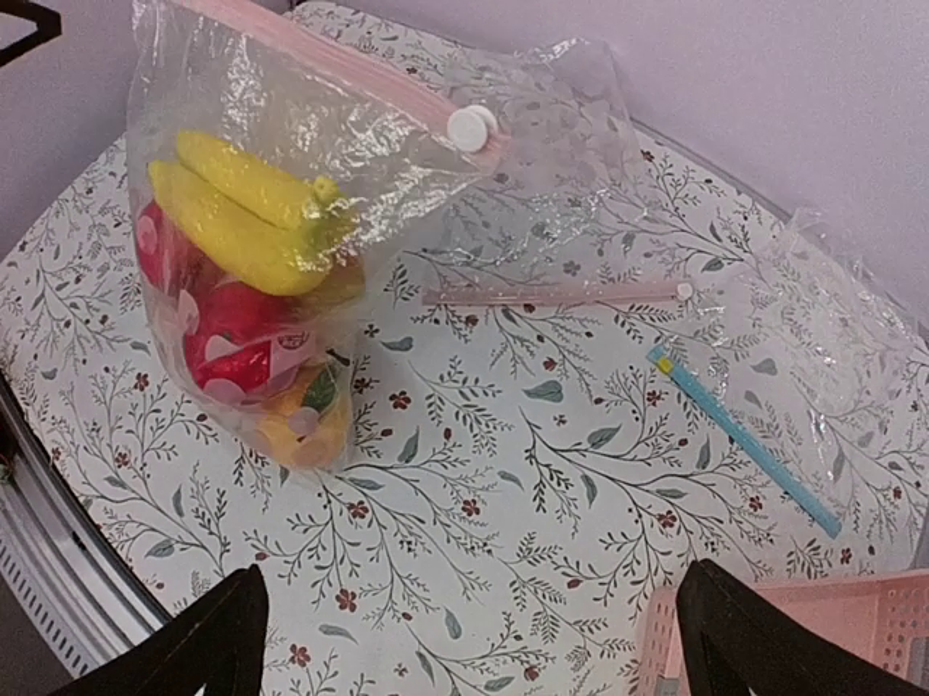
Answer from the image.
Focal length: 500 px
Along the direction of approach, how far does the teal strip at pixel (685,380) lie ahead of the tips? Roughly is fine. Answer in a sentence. Depth-wise, along the approach, the teal strip at pixel (685,380) lies in front of the fingers by 0.30 m.
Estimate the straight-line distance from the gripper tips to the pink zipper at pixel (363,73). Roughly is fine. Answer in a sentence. Distance from the claw tips to the pink zipper at pixel (363,73) is estimated at 0.19 m.
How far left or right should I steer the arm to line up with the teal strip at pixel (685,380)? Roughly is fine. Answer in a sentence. Lining my fingers up with the teal strip at pixel (685,380) takes a sideways move of 0.20 m right.
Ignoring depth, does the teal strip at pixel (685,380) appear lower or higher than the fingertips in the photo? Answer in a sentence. In the photo, the teal strip at pixel (685,380) appears higher than the fingertips.
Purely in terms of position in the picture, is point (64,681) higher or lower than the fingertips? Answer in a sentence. In the picture, point (64,681) appears lower than the fingertips.
